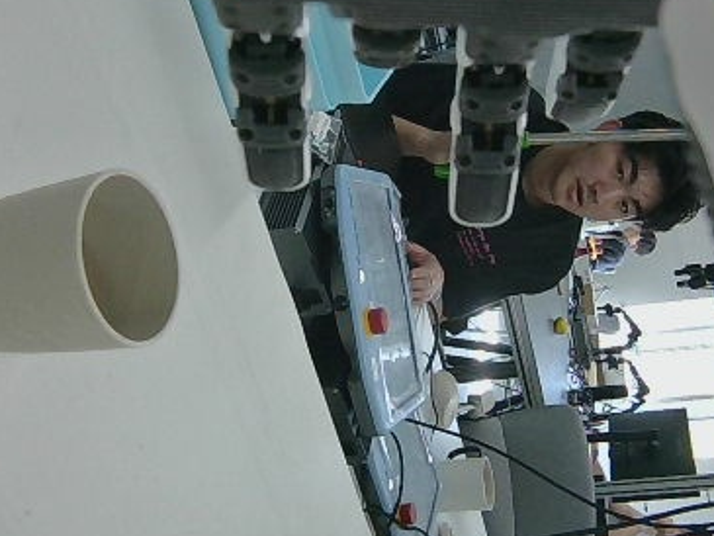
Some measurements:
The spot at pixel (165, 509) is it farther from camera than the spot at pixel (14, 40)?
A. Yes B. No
A.
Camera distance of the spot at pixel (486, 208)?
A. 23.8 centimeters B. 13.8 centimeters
A.
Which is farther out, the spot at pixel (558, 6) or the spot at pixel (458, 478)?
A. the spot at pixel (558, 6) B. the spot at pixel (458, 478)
B.
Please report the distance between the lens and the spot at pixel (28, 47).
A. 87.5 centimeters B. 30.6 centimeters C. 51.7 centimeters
C.
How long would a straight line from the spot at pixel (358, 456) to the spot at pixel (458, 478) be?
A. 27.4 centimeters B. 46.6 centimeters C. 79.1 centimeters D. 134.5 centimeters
B.
